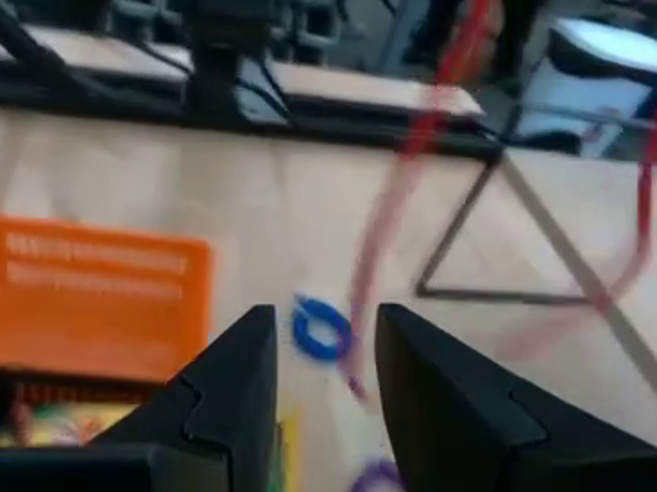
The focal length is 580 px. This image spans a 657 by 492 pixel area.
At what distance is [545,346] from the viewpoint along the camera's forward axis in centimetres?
49.4

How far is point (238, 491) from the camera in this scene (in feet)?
0.20

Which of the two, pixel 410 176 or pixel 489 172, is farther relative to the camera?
pixel 410 176

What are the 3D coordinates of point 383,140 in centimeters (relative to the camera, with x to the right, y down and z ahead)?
(6.1, -11.9, 65.8)

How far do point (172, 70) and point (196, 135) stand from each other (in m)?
0.10

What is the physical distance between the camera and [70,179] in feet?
1.57

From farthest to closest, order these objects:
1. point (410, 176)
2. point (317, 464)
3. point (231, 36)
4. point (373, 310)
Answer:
point (410, 176), point (231, 36), point (373, 310), point (317, 464)

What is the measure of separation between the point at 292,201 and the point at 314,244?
5.9cm

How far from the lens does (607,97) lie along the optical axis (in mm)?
2180

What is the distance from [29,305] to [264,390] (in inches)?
13.80

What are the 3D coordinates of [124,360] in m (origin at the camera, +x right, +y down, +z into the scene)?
(-0.132, 0.074, 0.363)

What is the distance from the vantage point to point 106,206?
0.47 meters

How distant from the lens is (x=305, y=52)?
2.24 metres

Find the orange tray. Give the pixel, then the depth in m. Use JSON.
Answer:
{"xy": [67, 290], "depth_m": 0.386}

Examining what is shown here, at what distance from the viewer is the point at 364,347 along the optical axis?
0.44 metres

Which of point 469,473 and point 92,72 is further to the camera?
point 92,72

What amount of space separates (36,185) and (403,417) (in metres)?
0.46

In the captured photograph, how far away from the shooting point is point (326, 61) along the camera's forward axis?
2504 mm
